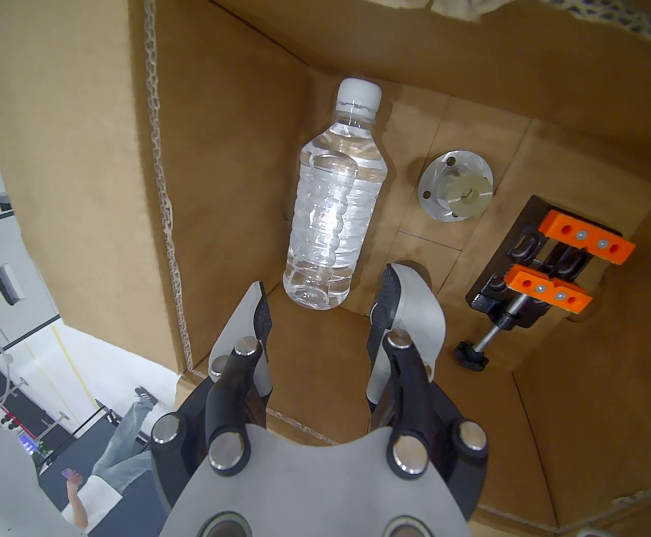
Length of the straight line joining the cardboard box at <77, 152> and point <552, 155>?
308 millimetres
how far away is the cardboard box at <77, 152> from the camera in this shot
115 millimetres
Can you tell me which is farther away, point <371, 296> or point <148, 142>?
point <371, 296>
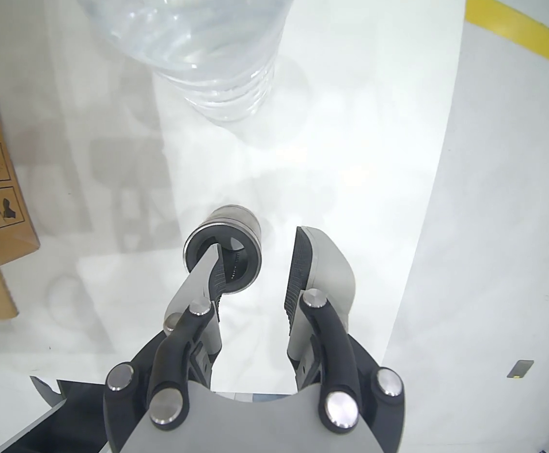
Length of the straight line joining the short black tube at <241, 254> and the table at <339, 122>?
148 millimetres
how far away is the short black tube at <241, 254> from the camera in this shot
120 millimetres
